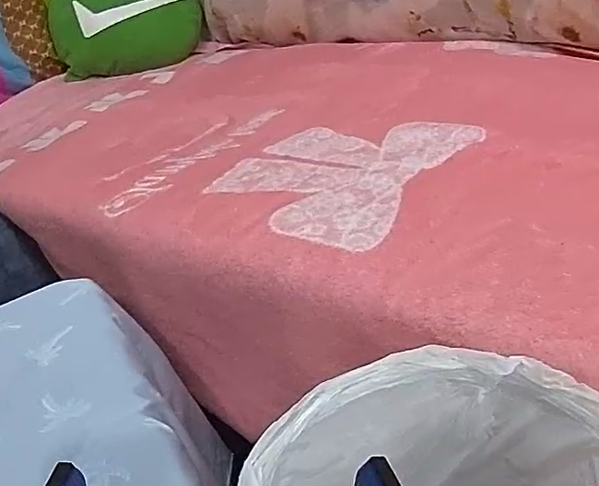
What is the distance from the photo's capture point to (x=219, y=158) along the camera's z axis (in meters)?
0.652

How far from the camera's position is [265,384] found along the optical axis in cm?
51.3

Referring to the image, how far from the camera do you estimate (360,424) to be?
36.5cm

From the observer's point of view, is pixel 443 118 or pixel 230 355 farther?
pixel 443 118

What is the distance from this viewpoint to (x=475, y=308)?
36.9 centimetres

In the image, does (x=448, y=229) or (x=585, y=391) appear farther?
(x=448, y=229)

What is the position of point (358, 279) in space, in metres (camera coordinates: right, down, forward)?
(0.043, 0.026, 0.418)

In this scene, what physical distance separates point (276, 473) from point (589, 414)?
197 mm

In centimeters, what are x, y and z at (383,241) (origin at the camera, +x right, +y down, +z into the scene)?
(6.7, -0.2, 44.9)

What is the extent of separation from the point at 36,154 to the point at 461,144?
24.64 inches

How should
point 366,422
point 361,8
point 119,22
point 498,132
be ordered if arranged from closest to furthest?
point 366,422
point 498,132
point 361,8
point 119,22

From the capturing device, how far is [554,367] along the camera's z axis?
32.7 centimetres

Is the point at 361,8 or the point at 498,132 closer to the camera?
the point at 498,132

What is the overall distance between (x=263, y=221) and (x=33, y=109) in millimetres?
810

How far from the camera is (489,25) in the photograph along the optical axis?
2.969 feet

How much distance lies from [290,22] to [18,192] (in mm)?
685

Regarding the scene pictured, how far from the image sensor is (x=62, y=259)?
0.714 m

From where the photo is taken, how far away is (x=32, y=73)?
1178 mm

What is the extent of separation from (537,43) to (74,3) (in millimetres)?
969

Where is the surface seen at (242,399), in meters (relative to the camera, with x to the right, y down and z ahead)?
(-0.055, 0.154, 0.546)

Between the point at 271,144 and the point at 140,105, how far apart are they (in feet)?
1.214

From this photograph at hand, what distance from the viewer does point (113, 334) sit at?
47.9 centimetres

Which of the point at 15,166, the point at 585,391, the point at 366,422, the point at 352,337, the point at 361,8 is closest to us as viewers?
the point at 585,391
